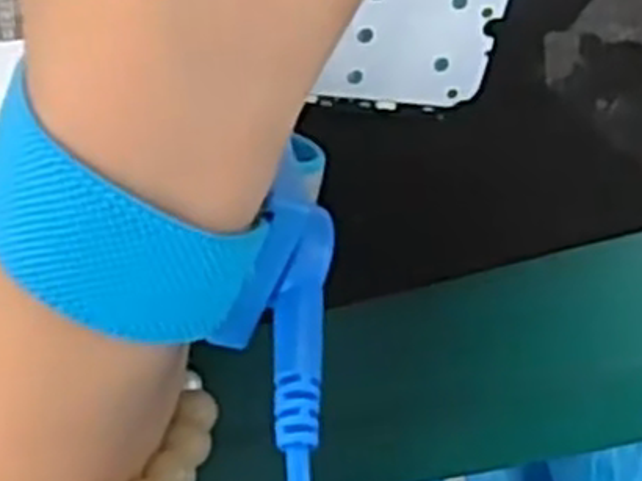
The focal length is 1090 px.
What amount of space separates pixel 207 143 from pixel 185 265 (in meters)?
0.022

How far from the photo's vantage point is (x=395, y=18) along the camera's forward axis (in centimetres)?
19.1

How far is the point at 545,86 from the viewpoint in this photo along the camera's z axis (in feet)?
0.673

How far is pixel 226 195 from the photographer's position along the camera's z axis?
13.7cm

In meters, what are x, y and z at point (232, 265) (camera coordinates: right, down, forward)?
(-0.012, 0.003, 0.150)

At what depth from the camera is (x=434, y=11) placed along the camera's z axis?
192 mm

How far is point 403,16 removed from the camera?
191 millimetres

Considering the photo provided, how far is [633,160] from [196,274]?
0.329ft

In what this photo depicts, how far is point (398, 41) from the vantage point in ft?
0.635

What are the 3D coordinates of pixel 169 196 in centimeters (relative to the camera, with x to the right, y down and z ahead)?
(-1.8, -0.5, 13.4)

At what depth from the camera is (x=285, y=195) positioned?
0.149m

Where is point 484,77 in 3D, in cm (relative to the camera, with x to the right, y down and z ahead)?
(3.1, -3.1, 20.2)

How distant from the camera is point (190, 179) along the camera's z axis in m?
0.133

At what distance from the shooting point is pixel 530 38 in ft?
0.667

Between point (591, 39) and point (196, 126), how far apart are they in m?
0.102
